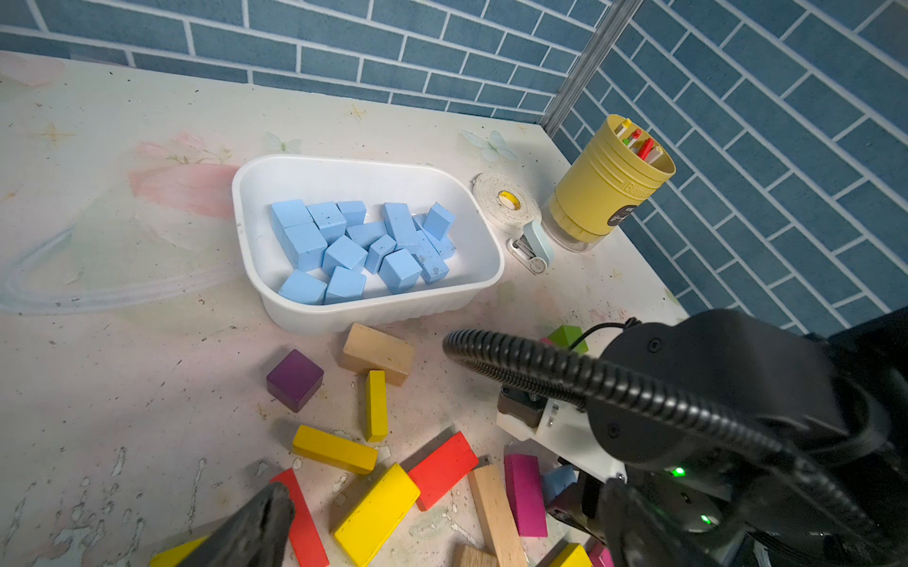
What width must the gripper clear to close on the purple cube at pixel (294, 379)?
Answer:
0.033 m.
How far off is the purple cube at pixel (294, 379) from whoever took this picture?
Answer:
0.238 m.
